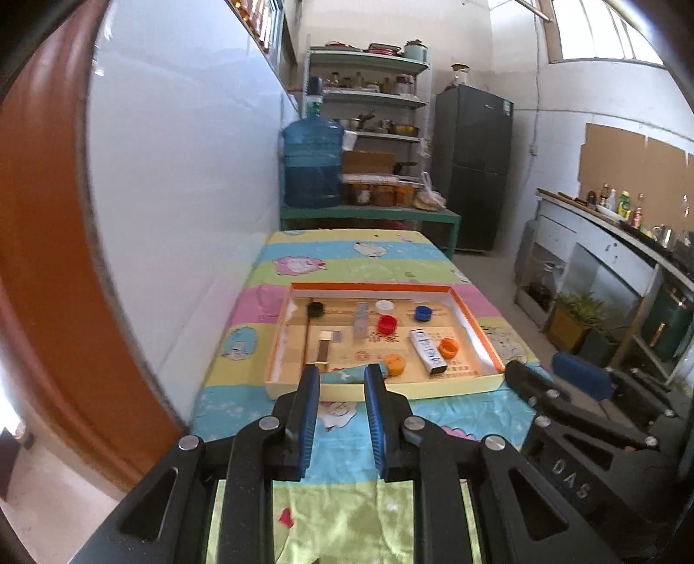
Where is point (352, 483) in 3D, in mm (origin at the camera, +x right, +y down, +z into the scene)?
(8, 171, 210)

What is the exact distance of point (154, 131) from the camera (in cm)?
16.8

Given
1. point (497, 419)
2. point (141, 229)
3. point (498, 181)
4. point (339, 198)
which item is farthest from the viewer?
point (498, 181)

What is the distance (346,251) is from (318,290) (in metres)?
0.246

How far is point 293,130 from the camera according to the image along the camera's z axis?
899mm

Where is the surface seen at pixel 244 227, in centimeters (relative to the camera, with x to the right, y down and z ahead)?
(-21.5, -16.3, 53.4)

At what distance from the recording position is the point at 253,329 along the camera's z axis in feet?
1.311

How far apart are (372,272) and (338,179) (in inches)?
26.90

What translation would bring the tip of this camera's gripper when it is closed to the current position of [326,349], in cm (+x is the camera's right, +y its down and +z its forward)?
(-2.2, 2.5, 21.0)

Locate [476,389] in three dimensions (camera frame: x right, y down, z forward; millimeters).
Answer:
(170, 110, 297)

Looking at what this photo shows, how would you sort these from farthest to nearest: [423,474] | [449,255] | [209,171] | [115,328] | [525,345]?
1. [449,255]
2. [525,345]
3. [209,171]
4. [115,328]
5. [423,474]

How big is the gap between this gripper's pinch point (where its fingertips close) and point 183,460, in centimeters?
8.8

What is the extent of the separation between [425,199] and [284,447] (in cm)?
123.3

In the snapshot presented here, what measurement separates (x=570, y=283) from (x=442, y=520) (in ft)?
5.158

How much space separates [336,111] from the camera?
189.2 cm

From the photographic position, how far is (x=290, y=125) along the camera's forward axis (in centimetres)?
89.5

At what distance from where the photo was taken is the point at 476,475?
6.0 centimetres

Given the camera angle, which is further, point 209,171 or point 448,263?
point 448,263

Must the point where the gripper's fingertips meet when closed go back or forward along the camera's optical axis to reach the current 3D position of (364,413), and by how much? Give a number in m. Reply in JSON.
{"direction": "forward", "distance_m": 0.150}

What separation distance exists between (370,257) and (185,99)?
21.06 inches

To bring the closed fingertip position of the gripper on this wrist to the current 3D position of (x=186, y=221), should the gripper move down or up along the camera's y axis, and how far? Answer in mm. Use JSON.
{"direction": "up", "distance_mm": 134}

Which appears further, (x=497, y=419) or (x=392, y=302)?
(x=392, y=302)

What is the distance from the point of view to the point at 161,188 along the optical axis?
20.7 centimetres

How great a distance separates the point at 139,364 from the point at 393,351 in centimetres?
31.2

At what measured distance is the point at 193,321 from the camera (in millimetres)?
299

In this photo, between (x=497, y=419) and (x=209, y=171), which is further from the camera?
(x=209, y=171)

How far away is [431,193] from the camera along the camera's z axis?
1.106 meters
